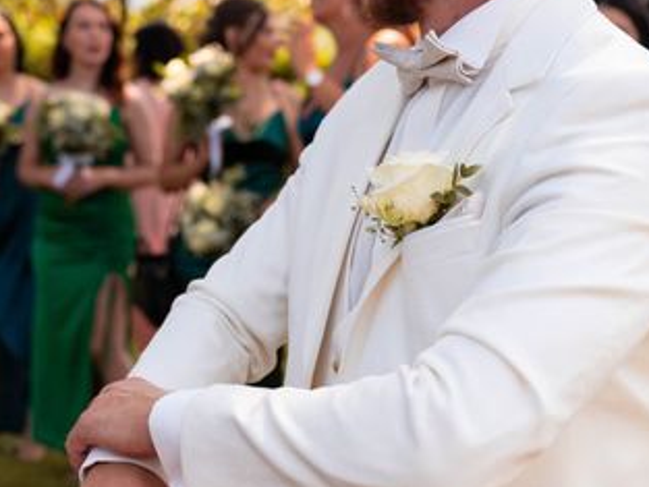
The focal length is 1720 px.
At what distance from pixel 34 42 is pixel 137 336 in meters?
19.7

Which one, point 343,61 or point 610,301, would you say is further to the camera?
point 343,61

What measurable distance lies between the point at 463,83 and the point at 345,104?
347 millimetres

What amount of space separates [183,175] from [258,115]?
497 mm

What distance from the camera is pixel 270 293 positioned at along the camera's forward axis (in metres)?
2.57

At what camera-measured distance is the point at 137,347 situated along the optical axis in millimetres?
8994

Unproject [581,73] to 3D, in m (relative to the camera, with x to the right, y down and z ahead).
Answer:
(0.32, -0.21, 2.16)

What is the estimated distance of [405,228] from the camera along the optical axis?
2165 mm

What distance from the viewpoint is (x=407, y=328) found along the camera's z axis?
2206 mm

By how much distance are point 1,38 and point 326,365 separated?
6983 millimetres

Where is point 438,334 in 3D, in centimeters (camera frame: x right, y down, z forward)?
(13, 10, 198)

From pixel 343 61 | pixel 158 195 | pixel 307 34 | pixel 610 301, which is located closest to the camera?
pixel 610 301

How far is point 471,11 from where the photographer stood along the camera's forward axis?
2332 millimetres

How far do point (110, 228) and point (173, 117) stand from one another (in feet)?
2.75

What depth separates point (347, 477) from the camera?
191 centimetres

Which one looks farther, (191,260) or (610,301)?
(191,260)

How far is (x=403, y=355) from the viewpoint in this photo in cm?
220

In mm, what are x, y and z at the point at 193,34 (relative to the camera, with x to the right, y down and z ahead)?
(-1311, -2108, 17216)

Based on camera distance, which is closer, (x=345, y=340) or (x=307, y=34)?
(x=345, y=340)

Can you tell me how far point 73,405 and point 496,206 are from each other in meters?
6.69

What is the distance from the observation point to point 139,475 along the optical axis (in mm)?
2147

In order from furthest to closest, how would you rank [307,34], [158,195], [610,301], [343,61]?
[158,195], [307,34], [343,61], [610,301]

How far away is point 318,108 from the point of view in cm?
705
